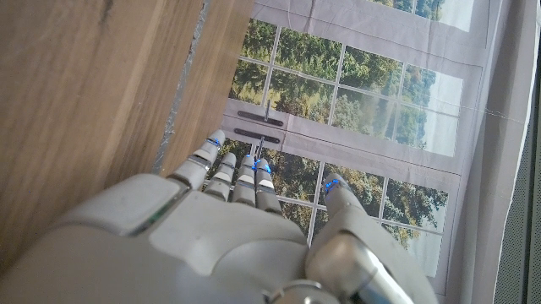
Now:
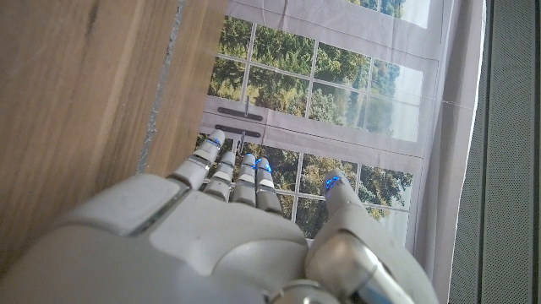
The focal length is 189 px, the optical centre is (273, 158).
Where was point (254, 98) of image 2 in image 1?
[275, 102]
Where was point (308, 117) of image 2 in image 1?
[331, 124]
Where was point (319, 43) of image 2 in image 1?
[347, 47]
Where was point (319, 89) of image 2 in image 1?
[344, 95]
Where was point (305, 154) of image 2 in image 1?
[326, 164]
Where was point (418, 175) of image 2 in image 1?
[453, 194]
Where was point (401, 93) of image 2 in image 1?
[436, 102]
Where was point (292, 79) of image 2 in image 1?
[315, 84]
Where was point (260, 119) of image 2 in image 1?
[281, 124]
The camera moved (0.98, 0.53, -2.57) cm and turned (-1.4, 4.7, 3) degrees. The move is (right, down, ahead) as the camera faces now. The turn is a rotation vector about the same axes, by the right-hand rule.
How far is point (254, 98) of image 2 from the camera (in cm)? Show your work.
In image 1: (275, 102)
Lens distortion: small
Without the rotation = (275, 102) rotated by (1.4, -4.7, -3) degrees = (256, 97)
Shift in x = 256 − 254 = 2 px, too small to triangulate
Estimated depth ≈ 54.0 cm
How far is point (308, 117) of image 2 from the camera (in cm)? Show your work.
In image 1: (331, 124)
Lens distortion: small
Without the rotation = (331, 124) rotated by (1.4, -4.7, -3) degrees = (313, 117)
Shift in x = 313 − 308 = 5 px, too small to triangulate
Estimated depth ≈ 56.8 cm
